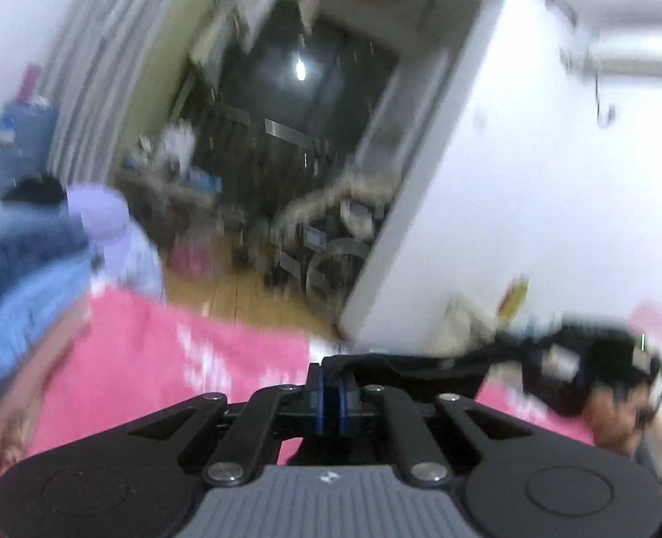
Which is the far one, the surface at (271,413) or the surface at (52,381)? The surface at (52,381)
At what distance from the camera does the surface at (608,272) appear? 1.31m
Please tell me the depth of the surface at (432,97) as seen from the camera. 2.23m
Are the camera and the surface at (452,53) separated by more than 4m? Nope
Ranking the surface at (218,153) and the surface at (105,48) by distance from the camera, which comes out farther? The surface at (218,153)
